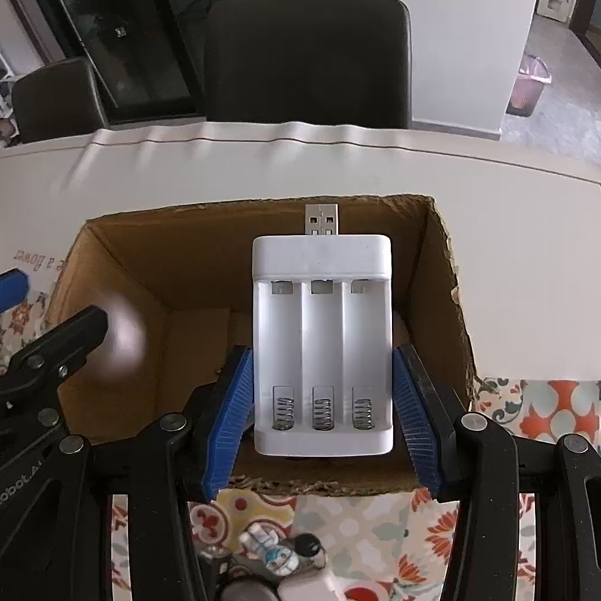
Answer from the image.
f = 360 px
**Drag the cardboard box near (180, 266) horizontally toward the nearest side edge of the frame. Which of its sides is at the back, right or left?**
right

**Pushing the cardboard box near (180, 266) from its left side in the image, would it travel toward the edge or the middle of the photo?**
the middle

